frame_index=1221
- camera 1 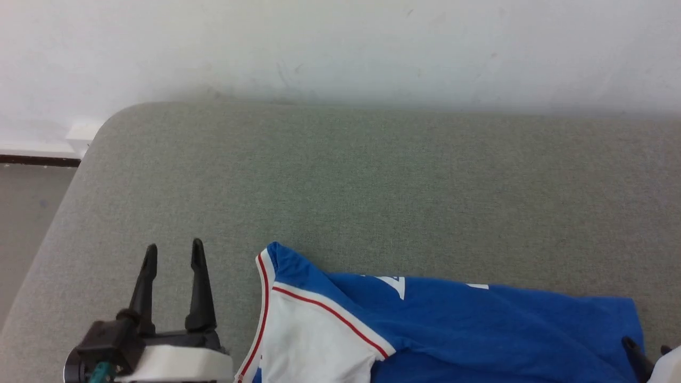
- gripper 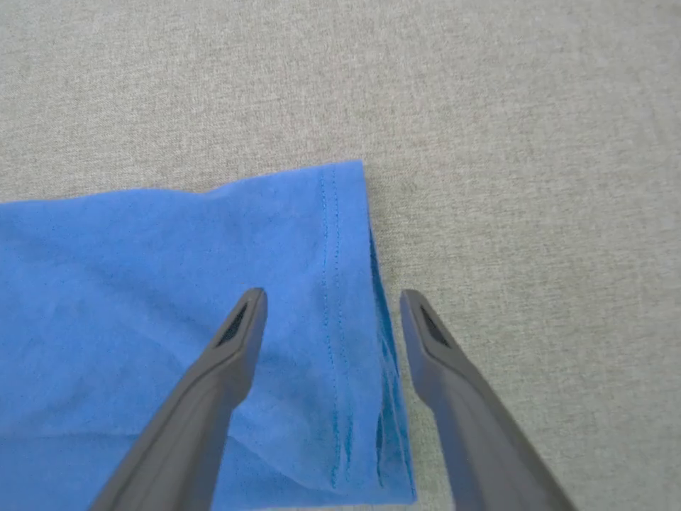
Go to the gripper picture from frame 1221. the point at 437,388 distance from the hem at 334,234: 0.076 m
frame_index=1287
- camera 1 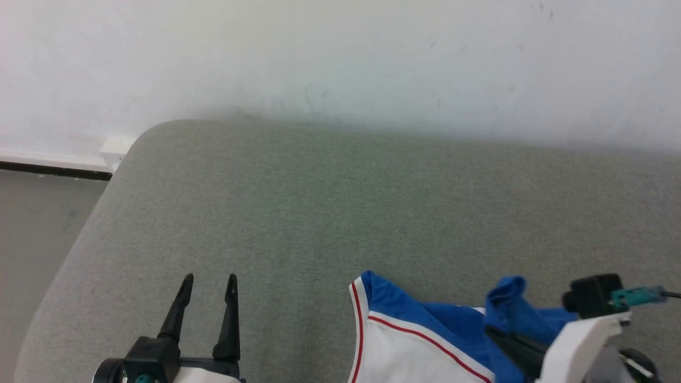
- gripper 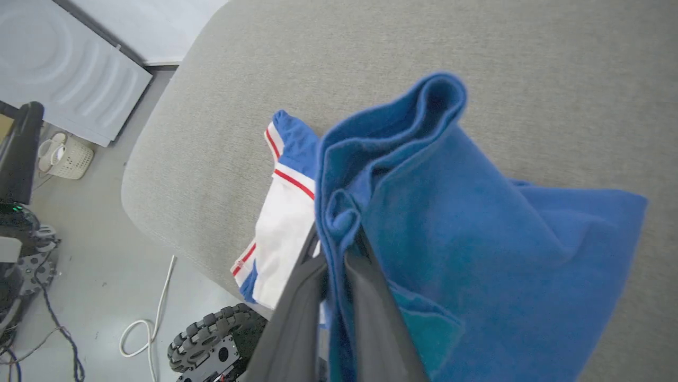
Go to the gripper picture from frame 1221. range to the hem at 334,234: 0.139 m
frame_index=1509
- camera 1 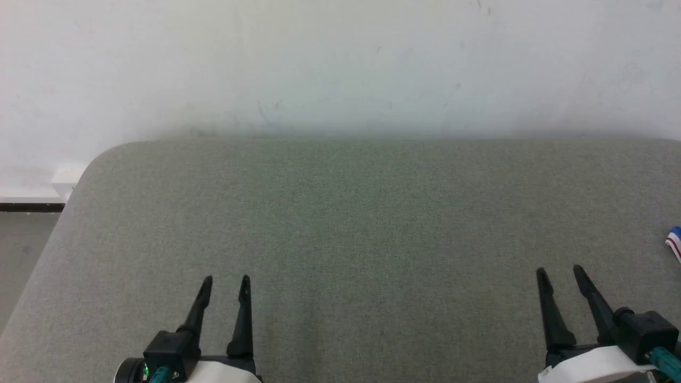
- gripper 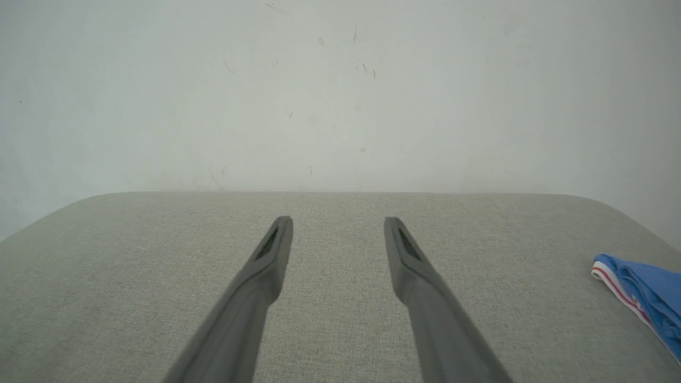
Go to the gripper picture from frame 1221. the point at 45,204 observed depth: 0.154 m
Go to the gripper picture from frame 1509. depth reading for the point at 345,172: 0.632 m
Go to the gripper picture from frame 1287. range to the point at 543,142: 0.184 m
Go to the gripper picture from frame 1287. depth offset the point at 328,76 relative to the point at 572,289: 0.143 m
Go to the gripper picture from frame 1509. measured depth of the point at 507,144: 0.543 m
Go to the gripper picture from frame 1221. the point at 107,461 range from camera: 0.136 m
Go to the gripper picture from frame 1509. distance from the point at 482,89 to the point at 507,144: 0.131 m
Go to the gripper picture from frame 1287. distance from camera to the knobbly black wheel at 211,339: 0.620 m
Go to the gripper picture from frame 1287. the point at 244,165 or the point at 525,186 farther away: the point at 244,165
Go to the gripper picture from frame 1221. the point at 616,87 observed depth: 0.162 m
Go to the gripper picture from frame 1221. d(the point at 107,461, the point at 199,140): 0.146 m
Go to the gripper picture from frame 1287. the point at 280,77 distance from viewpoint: 0.339 m
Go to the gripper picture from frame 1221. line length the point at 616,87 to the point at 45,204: 0.273 m
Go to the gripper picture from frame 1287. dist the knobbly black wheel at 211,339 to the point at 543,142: 0.742 m
